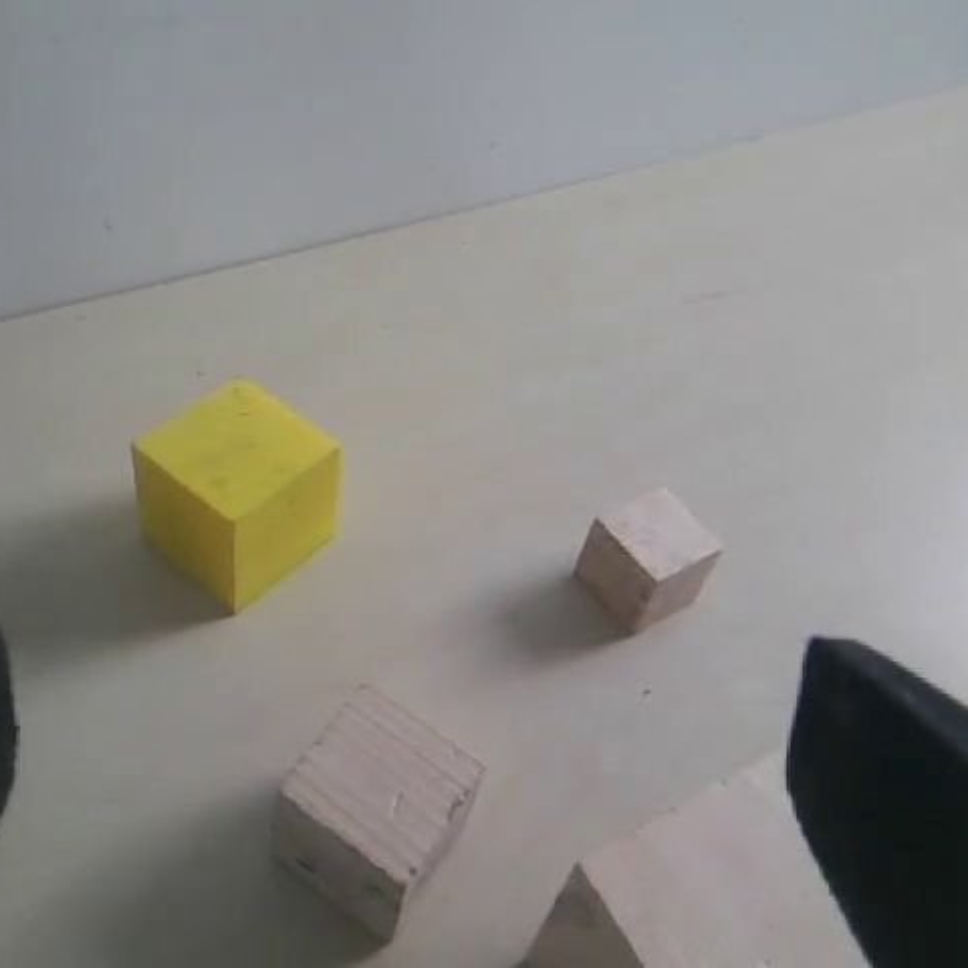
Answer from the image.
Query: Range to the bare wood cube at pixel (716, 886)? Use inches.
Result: Maybe 10.8 in.
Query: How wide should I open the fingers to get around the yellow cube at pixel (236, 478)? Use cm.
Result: 8.6 cm wide.
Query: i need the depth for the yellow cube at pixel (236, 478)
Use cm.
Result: Estimated at 38.5 cm.
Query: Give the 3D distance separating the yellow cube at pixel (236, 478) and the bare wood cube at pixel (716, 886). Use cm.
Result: It's about 21.5 cm.
